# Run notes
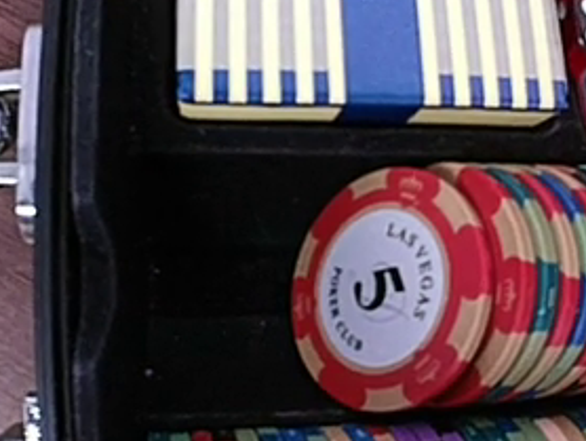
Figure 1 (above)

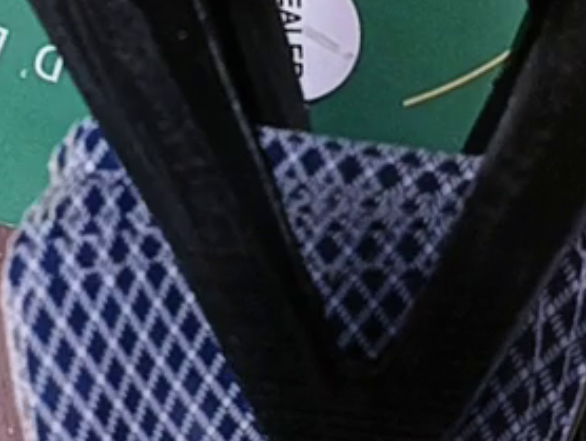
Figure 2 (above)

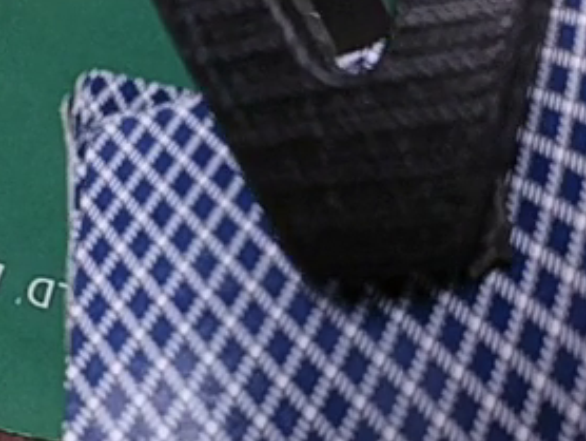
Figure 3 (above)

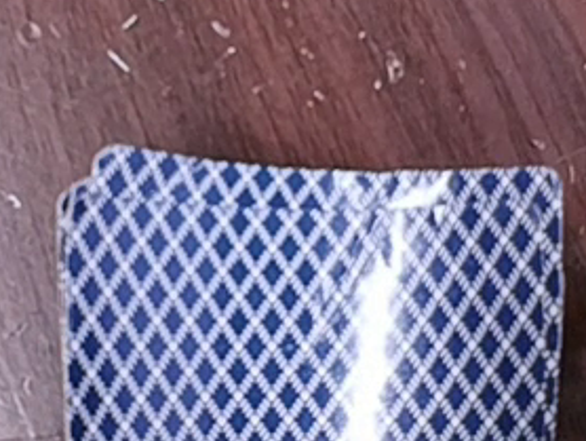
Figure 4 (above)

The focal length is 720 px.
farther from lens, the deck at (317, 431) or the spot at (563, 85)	The spot at (563, 85)
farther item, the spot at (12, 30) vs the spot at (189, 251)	The spot at (12, 30)
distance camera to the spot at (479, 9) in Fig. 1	113 mm
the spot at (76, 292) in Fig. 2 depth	61 mm
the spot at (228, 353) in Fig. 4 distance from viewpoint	80 mm
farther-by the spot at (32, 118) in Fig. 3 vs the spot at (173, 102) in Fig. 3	186 mm
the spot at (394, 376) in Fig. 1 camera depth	106 mm
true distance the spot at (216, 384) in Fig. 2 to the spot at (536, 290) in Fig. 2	32 mm
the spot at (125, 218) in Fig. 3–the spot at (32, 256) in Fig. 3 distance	182 mm
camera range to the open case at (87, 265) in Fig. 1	97 mm
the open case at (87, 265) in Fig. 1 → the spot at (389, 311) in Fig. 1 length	45 mm
